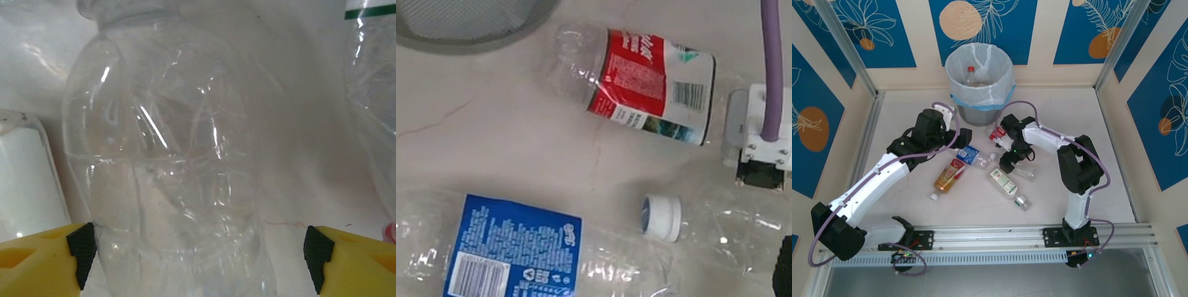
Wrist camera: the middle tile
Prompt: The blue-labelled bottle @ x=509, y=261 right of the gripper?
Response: no

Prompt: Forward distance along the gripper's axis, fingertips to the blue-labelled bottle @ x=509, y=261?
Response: around 138 millimeters

